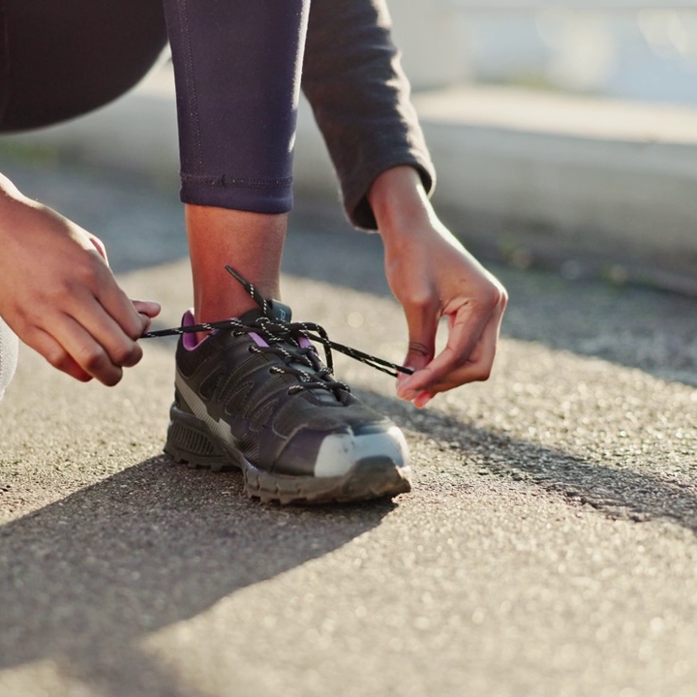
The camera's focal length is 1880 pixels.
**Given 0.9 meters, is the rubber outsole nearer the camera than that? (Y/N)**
N

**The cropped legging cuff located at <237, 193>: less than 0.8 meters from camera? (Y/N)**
N

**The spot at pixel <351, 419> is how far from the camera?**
1.42 meters

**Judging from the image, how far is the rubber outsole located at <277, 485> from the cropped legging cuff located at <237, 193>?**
0.23 meters

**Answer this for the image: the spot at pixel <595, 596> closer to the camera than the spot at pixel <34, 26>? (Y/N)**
Y

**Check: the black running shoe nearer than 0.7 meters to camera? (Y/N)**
N

